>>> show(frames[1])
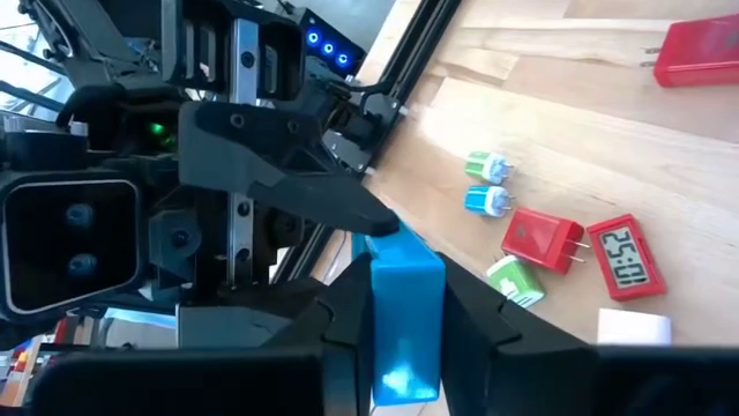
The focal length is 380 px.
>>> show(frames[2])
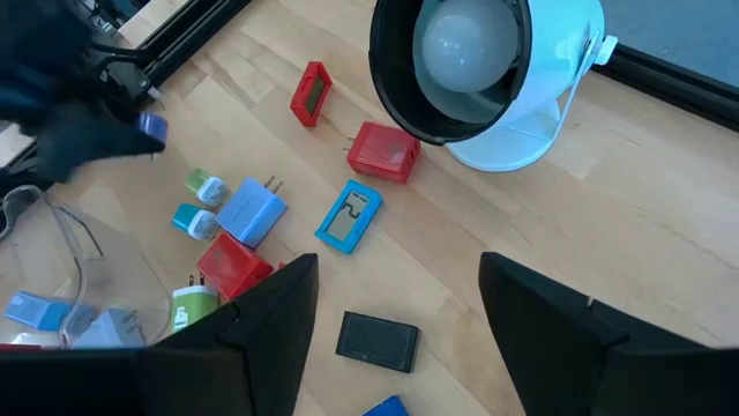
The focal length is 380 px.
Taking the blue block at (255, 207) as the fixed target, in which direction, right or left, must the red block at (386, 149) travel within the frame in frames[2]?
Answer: Left.
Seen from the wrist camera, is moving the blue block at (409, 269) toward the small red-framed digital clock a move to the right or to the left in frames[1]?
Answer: Right.
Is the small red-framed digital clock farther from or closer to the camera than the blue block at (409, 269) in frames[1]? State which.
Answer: Farther.
